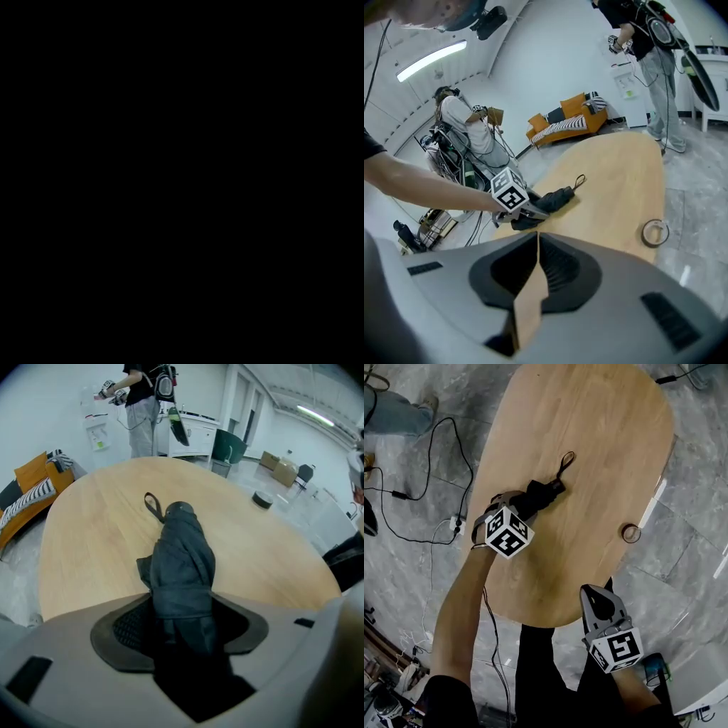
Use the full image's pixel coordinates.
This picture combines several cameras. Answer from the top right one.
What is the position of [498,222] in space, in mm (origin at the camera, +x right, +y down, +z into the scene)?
(-141, 121, 293)

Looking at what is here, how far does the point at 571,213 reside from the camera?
0.309 metres

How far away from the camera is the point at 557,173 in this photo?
513mm

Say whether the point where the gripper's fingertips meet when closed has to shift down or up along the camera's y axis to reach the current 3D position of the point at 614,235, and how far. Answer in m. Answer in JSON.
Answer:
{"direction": "down", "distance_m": 0.064}

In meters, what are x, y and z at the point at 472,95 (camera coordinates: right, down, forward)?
(-1.934, -2.320, 2.028)

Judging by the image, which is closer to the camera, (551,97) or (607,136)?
(607,136)

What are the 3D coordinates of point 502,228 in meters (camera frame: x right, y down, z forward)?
(-0.180, 0.197, 0.412)

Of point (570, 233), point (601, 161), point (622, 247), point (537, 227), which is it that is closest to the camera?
point (622, 247)

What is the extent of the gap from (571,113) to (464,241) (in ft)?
9.437

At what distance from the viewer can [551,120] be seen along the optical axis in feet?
7.407

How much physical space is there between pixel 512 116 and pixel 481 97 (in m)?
1.030

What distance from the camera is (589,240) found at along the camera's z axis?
0.735ft

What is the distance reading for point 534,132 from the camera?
2.458 m

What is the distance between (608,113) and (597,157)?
68.01 inches

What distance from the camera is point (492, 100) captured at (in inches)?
92.92

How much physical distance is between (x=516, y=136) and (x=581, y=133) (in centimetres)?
214.2

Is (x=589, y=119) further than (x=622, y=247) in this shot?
Yes

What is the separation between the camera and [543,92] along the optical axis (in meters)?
1.876

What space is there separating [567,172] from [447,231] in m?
3.105

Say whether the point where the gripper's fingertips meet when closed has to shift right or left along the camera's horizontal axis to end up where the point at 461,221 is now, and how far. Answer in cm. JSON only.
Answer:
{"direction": "left", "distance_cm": 188.4}

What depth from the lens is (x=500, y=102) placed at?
248.9cm

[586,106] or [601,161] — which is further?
[586,106]

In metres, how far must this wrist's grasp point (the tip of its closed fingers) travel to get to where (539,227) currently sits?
0.241

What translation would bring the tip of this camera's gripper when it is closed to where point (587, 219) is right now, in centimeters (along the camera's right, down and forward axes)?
(12.2, 4.7, 15.9)

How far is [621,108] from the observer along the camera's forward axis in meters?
1.307

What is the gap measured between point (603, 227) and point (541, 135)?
2.208 metres

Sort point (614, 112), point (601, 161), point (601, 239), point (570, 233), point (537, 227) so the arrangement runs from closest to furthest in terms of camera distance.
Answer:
1. point (601, 239)
2. point (570, 233)
3. point (537, 227)
4. point (601, 161)
5. point (614, 112)
